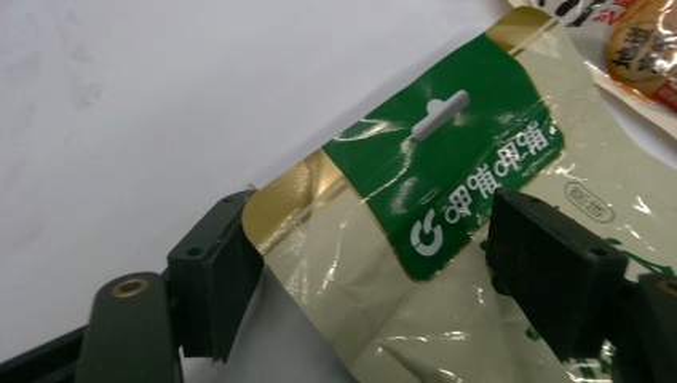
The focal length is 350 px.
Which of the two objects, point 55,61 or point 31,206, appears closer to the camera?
point 31,206

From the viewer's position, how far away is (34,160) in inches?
4.73

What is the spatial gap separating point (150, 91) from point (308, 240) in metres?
0.099

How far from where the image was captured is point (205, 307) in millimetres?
65

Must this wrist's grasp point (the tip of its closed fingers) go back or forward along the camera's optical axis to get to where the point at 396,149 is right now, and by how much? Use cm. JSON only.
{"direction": "back", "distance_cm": 2.6}

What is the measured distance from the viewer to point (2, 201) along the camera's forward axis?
0.114 metres

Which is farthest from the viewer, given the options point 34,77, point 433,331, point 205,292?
point 34,77

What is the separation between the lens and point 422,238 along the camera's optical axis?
0.285ft

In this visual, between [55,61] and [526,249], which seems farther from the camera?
[55,61]

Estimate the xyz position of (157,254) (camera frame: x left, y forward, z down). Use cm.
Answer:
(5.7, 10.8, 2.0)

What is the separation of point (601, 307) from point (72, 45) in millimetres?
195

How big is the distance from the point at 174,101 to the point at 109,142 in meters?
0.027

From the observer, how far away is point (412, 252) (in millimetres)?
86

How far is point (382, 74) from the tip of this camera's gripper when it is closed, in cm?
6.1

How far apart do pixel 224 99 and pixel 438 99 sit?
80 mm

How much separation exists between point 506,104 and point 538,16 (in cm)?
3.8

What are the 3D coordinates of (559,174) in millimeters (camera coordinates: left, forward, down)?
(-66, 103, -5)

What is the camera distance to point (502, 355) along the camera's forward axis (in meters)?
0.085

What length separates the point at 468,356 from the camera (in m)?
0.084

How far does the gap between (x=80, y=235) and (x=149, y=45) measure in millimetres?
82

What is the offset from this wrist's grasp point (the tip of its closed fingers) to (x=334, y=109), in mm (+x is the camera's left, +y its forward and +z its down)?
(11, 19, -39)

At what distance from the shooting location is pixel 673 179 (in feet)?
0.405

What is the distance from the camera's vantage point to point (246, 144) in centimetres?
12.5

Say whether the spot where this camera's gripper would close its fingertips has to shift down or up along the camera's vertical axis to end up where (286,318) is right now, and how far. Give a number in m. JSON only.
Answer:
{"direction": "down", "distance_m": 0.030}

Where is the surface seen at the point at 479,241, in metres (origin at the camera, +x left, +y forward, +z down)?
(-0.039, 0.095, 0.014)

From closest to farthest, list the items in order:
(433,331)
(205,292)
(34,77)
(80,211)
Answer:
(205,292) < (433,331) < (80,211) < (34,77)
